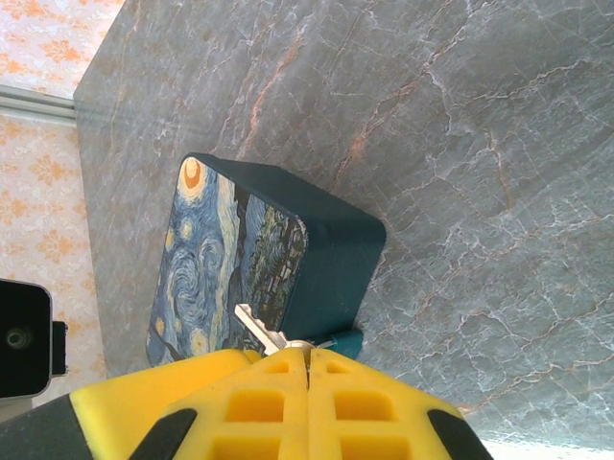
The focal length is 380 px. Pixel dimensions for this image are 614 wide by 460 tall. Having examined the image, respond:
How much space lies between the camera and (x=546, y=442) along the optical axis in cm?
17.6

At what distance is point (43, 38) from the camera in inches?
21.75

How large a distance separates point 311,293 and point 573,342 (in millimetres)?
123

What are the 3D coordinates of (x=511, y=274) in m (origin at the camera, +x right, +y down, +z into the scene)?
(0.100, 0.024, 0.185)

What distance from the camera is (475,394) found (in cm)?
19.8

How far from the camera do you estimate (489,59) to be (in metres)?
0.189

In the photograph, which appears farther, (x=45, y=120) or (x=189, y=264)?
(x=45, y=120)

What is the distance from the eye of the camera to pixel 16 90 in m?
0.639

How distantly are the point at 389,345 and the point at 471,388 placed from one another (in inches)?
2.03

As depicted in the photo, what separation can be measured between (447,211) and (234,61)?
238 millimetres

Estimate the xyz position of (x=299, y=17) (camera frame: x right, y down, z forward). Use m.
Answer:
(-0.008, -0.157, 0.279)

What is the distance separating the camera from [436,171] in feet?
0.692

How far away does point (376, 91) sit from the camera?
23.6 cm

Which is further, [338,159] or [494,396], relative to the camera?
[338,159]

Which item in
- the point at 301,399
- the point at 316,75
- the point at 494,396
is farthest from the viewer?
the point at 316,75

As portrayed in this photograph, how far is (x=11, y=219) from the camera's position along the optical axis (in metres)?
0.612

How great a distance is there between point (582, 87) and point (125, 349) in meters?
0.574
